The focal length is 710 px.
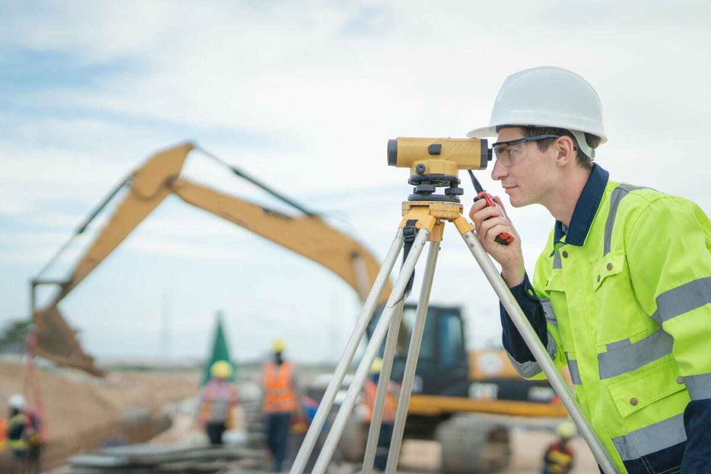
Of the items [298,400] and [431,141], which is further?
[298,400]

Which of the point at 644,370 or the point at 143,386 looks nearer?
the point at 644,370

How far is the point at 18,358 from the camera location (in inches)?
1105

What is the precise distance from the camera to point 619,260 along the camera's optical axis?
5.93ft

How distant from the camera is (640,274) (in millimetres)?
1750

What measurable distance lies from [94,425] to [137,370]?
23.5m

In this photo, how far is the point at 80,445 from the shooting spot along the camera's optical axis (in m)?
12.9

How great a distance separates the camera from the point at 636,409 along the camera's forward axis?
178cm

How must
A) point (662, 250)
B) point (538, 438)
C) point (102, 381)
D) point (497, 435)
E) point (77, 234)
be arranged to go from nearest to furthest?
point (662, 250)
point (77, 234)
point (497, 435)
point (538, 438)
point (102, 381)

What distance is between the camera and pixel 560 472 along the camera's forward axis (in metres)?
8.66

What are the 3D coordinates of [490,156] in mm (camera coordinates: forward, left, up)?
(2209, -424, 251)

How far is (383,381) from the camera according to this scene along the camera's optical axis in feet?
7.34

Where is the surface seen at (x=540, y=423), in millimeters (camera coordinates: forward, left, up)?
(22484, -5884, -5959)

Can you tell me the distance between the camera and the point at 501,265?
7.08 ft

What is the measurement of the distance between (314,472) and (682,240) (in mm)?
1069

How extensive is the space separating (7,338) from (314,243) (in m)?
35.1

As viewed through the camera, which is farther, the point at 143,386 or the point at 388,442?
the point at 143,386

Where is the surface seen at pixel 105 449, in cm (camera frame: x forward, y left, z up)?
(917, 325, -276)

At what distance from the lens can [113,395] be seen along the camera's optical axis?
25.0 meters

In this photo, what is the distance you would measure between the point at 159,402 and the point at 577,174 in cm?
2731

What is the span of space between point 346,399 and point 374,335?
0.19 m

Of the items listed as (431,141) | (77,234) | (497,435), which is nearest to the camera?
(431,141)

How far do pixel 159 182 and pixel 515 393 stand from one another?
6397mm
